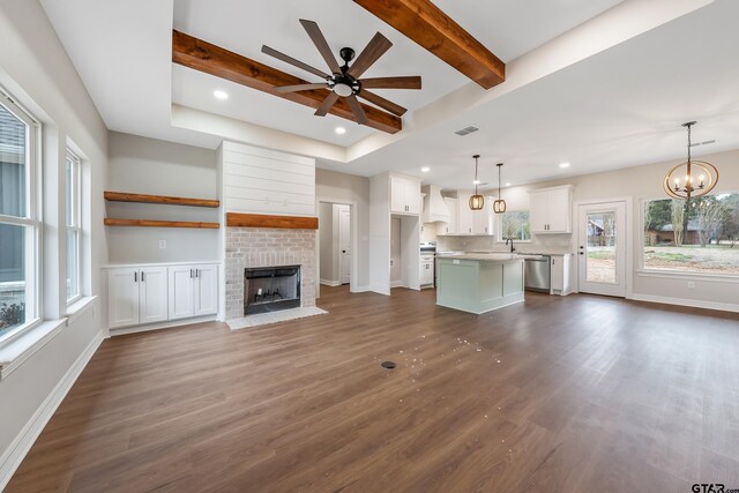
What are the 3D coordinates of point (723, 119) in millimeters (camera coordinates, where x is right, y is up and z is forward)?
(4531, 1626, 3549)

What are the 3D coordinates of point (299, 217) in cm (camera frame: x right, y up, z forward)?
(-123, 51, 486)

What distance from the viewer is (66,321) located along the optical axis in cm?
219

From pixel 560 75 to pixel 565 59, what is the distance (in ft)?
0.48

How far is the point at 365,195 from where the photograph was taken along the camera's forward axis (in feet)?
22.1

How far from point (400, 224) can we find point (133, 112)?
558 centimetres

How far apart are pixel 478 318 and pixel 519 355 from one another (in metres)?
1.36

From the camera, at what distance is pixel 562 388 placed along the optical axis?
2.29 m

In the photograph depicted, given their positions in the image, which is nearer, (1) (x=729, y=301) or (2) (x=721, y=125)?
(2) (x=721, y=125)

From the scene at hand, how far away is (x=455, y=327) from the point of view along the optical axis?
3865 millimetres

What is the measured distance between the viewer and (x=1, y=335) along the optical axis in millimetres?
1610

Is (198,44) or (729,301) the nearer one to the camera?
(198,44)

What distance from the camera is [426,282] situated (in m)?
7.16

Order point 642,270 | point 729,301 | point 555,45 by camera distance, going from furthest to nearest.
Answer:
point 642,270 > point 729,301 > point 555,45

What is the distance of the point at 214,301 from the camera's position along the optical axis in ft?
13.9

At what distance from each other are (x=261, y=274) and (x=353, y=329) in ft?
6.45

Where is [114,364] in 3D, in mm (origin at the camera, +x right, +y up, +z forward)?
(-2488, -1151, 2709)

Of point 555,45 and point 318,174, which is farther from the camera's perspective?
point 318,174

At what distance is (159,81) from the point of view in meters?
2.76

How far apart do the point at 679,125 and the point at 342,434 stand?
5.57 meters

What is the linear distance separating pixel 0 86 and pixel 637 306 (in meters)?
8.14

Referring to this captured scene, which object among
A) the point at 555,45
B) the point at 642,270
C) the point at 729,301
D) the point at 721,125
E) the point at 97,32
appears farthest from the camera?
the point at 642,270

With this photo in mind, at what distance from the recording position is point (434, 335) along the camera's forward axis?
11.6ft
